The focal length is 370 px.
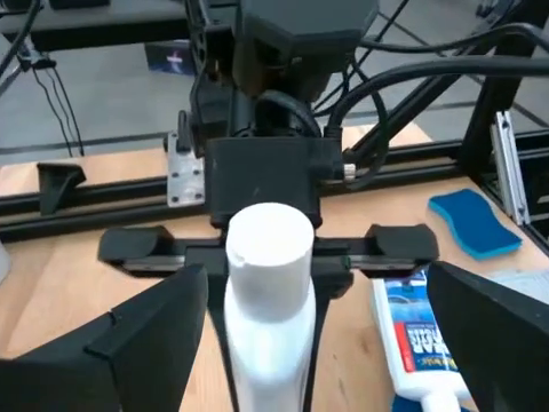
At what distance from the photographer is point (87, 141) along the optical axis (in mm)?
2185

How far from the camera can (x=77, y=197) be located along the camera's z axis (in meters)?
0.50

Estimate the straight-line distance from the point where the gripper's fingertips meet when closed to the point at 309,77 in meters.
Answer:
0.11

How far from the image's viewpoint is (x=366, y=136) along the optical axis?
1.616 ft

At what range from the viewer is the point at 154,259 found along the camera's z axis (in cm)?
19.7

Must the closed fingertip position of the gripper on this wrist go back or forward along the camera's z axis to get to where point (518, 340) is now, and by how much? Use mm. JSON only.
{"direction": "back", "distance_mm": 40}

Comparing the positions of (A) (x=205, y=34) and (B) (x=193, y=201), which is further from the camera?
(B) (x=193, y=201)

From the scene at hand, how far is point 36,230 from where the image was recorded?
458 millimetres

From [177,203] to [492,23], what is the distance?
1.416ft

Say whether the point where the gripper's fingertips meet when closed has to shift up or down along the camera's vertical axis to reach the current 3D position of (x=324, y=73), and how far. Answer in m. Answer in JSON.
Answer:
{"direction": "up", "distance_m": 0.085}

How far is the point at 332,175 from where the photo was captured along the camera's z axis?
6.18 inches

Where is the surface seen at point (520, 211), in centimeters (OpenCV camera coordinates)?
(32.5, 0.7, 47.9)

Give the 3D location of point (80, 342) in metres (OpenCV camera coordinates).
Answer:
(-0.032, 0.023, 0.062)

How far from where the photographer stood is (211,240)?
0.20m

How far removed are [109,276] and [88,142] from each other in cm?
201.9

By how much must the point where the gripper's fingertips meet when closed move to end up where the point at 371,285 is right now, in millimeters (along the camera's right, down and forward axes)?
(94, 67, 295)

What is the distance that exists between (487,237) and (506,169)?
0.11 m

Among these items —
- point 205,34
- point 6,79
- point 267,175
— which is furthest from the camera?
point 6,79

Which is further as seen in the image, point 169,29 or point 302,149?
point 169,29

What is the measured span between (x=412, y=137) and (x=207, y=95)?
0.37 meters

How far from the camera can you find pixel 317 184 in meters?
0.16

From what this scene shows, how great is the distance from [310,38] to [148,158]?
0.47 meters

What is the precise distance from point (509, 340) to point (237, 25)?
0.17 m

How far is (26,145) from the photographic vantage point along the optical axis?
2170 millimetres

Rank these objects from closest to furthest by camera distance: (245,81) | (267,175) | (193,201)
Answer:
(267,175) < (245,81) < (193,201)

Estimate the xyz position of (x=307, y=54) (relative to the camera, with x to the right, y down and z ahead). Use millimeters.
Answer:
(15, -68, 167)
